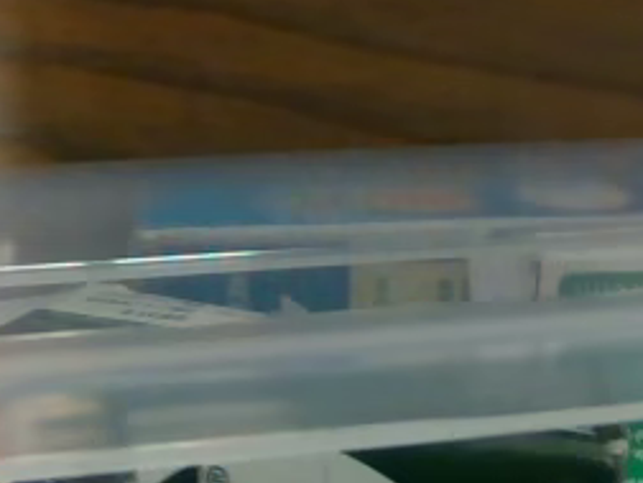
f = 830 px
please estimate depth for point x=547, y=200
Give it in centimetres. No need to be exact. 15 cm
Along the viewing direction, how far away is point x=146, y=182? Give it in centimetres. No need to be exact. 14 cm
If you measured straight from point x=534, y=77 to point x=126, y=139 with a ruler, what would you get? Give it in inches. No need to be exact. 3 in
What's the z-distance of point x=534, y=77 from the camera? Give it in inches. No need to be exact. 6 in
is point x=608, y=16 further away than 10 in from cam No
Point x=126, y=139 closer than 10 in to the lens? Yes
